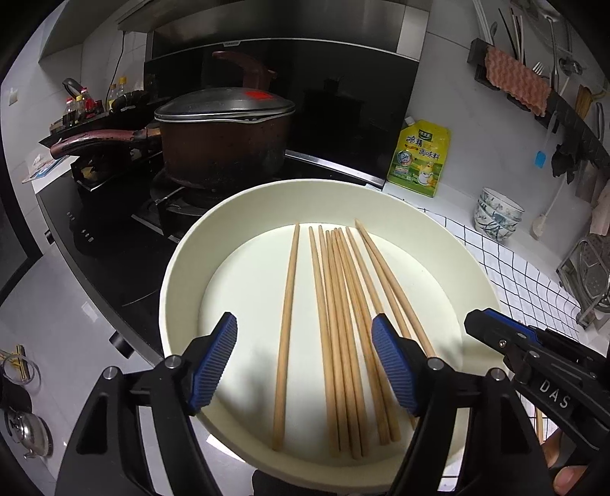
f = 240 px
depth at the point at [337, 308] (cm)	20.1
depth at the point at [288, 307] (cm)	19.8
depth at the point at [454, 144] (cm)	42.3
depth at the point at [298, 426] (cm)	12.9
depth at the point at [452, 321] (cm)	21.2
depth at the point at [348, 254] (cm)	25.4
